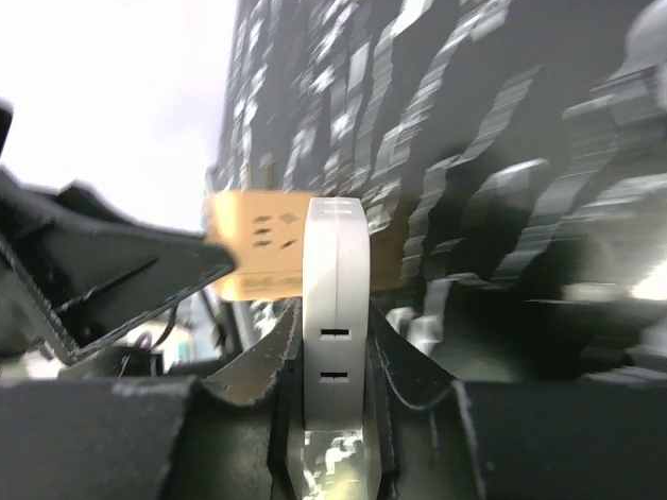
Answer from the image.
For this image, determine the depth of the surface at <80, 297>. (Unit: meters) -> It's 0.192 m away.
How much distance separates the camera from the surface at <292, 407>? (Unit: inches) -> Around 2.8 in.
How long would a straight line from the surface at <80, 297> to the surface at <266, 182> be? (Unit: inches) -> Looks like 6.7 in.
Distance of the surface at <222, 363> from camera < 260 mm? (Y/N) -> N.
